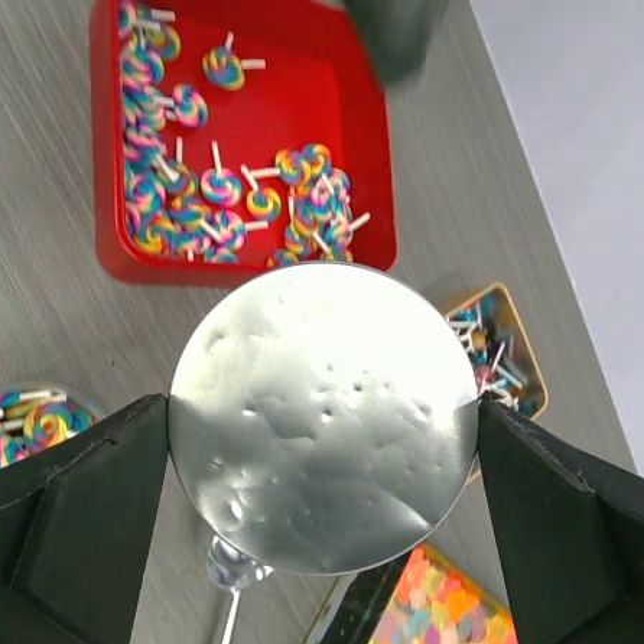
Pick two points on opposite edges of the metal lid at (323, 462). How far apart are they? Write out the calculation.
True span ~ 8.0 cm
Edge pixels: (323, 263), (323, 573)
Apparent span = 573 - 263 = 310 px
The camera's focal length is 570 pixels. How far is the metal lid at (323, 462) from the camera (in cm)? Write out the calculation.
Depth = focal length * true span / apparent span = 570 * 8.0 / 310 = 14.7 cm
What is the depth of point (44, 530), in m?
0.082
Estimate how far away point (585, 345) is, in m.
0.588
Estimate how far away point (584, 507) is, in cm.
8.6
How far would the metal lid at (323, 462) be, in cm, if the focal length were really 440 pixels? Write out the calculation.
Depth = focal length * true span / apparent span = 440 * 8.0 / 310 = 11.4 cm
